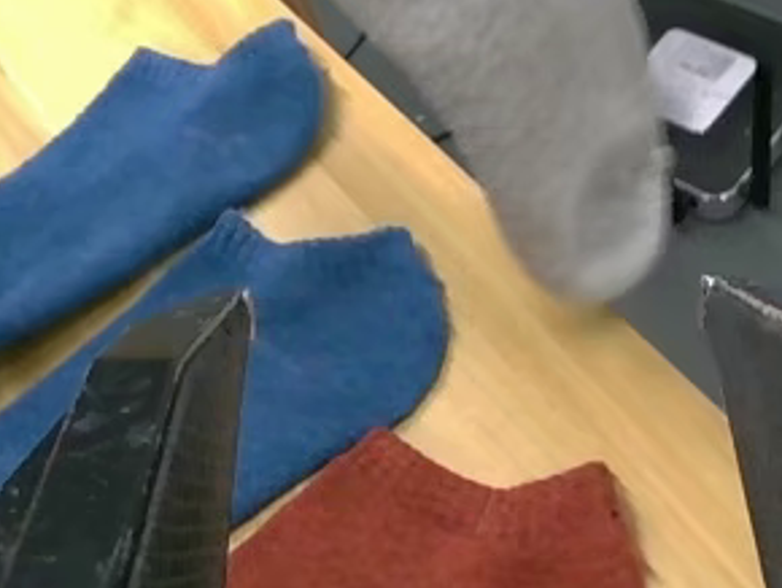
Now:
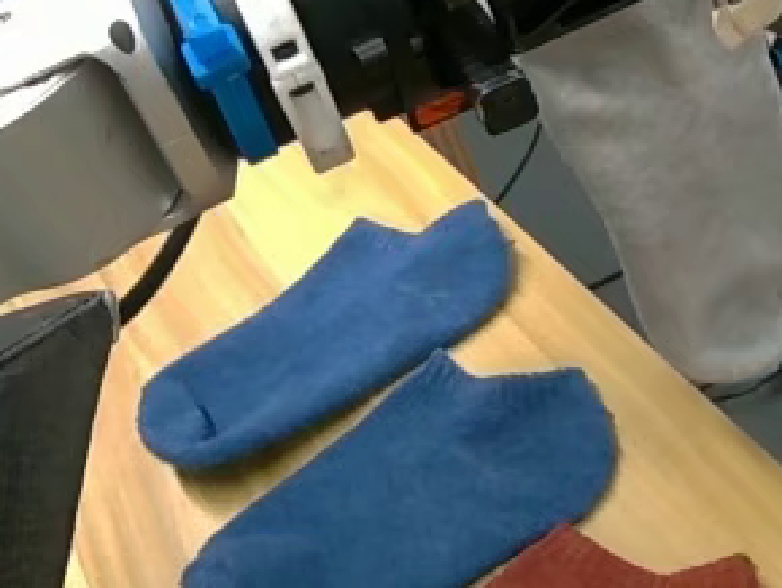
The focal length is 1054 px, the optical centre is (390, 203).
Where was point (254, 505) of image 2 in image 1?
[0, 415]
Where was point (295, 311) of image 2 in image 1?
[60, 166]
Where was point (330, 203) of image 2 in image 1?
[109, 31]
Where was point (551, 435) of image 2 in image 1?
[367, 315]
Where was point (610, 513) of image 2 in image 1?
[438, 411]
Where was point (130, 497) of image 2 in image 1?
out of view
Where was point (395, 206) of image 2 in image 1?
[186, 31]
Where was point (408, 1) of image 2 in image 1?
moved
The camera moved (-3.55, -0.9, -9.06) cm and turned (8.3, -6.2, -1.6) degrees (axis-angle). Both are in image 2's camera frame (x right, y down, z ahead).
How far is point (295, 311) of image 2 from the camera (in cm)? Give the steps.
Same point in image 1: (60, 166)
Lens distortion: small
Without the rotation = (60, 166) rotated by (-8.3, 6.2, 1.6) degrees = (180, 311)
Parallax in x = 180 − 295 = -115 px
Pixels from centre = 180 − 390 = -210 px
Depth = (focal length × move right − pixels from centre × move ahead) ÷ parallax = (1054 × (-3.55) − (-210) × (-9.06)) ÷ (-115) = (-3741.7 − 1902.6) ÷ (-115) = -5644.3 ÷ (-115) = 49.1 cm
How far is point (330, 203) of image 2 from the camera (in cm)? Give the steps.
Same point in image 1: (109, 31)
Lens distortion: small
Without the rotation = (109, 31) rotated by (-8.3, 6.2, 1.6) degrees = (234, 181)
Parallax in x = 234 − 330 = -96 px
Pixels from centre = 234 − 390 = -156 px
Depth = (focal length × move right − pixels from centre × move ahead) ÷ parallax = (1054 × (-3.55) − (-156) × (-9.06)) ÷ (-96) = (-3741.7 − 1413.36) ÷ (-96) = -5155.06 ÷ (-96) = 53.7 cm
